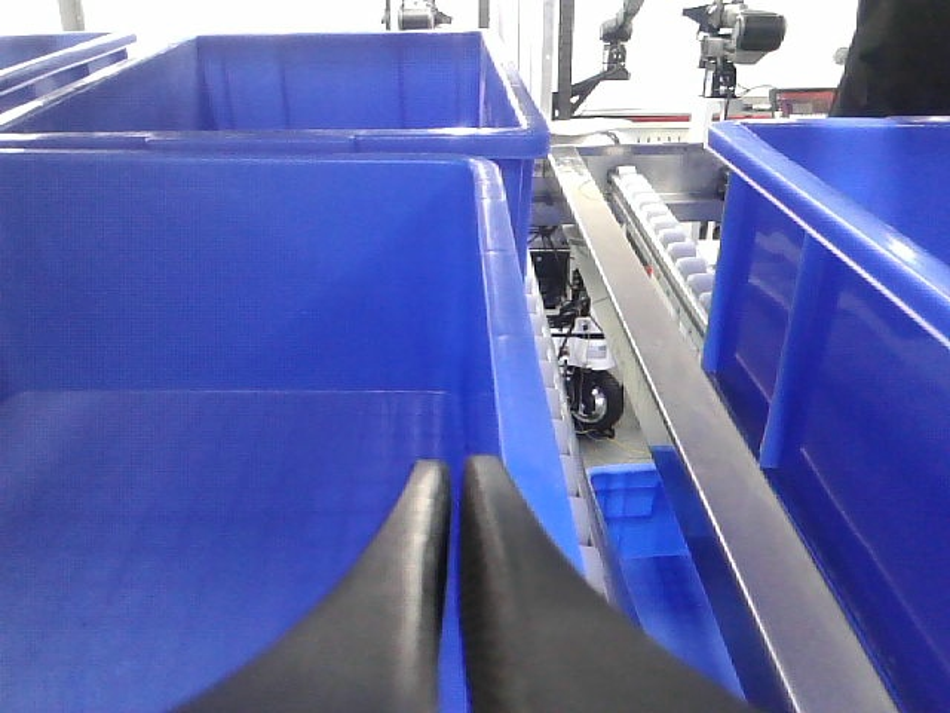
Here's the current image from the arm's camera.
Query: How far does the TCP still need to travel forward to reach the level of the blue bin at (826, 355)? (Unit: inches)
Result: approximately 8.7 inches
Query: sideways offset the blue bin at (826, 355) vs gripper
(Unit: inches)
Result: right: 7.2 inches
